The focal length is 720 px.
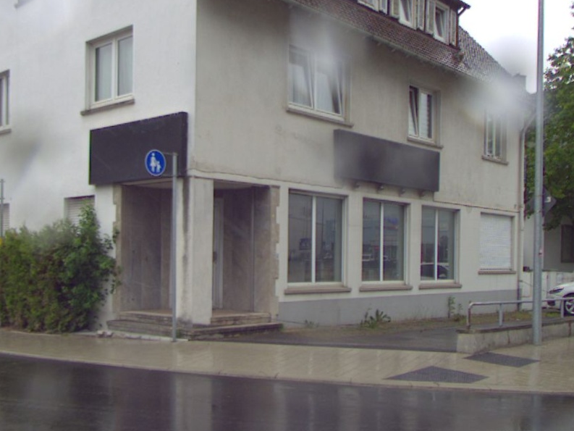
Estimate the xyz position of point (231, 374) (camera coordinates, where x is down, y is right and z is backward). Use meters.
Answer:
(2.03, -0.74, -9.41)

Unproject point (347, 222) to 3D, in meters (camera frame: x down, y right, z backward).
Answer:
(0.16, 1.32, -16.49)

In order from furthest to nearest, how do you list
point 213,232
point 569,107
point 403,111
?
1. point 569,107
2. point 403,111
3. point 213,232

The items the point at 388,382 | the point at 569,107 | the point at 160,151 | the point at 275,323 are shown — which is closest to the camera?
the point at 388,382

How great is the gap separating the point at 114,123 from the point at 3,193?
464 cm

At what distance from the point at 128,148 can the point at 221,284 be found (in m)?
3.34

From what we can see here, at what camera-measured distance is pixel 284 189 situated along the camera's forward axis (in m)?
14.6

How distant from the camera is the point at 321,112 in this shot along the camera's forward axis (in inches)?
614

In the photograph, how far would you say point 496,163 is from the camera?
73.3ft

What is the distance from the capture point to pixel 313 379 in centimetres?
921

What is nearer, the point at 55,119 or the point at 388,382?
the point at 388,382

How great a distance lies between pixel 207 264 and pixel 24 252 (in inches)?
169

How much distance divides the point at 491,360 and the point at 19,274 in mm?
9371

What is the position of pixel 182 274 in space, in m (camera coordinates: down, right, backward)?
(1.02, -1.91, -12.82)

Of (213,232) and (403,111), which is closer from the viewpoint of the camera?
(213,232)

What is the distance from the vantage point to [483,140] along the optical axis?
71.0 feet

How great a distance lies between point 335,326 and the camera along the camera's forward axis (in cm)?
1540

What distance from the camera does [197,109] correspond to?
1286cm

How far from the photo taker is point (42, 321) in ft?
47.5

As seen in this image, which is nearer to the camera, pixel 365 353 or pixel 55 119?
pixel 365 353

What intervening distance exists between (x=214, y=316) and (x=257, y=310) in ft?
4.85

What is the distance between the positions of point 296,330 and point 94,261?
4.21 meters

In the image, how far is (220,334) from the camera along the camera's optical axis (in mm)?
12679
